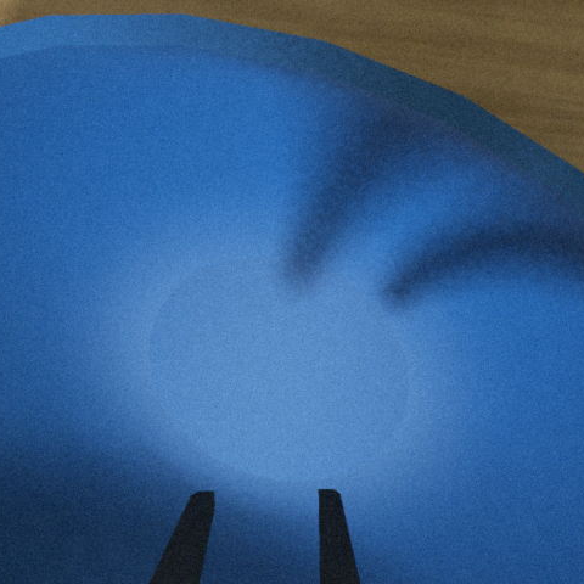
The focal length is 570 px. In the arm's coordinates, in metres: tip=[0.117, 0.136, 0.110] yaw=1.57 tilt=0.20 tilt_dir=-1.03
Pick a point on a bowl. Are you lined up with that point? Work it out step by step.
Bowl: at (286, 323)
Spot straight below the gripper: (304, 378)
Error right in the picture ≈ -0.004 m
Error up in the picture ≈ 0.016 m
Picture right, in the arm's axes = (cos(yaw), sin(yaw)) = (cos(1.57), sin(1.57)) = (0.001, 1.000)
Picture up, in the arm's axes = (-sin(yaw), cos(yaw)) = (-1.000, 0.001)
Move = error right × picture right + error up × picture up = -0.004 × (0.001, 1.000) + 0.016 × (-1.000, 0.001) = (-0.016, -0.004) m
Target = tip + move = (0.117, 0.136) + (-0.016, -0.004) = (0.101, 0.132) m
Length of the move = √((-0.016)² + (-0.004)²) = 0.016 m
Lined up (within 0.02 m)? 0.016 < 0.02, so yes
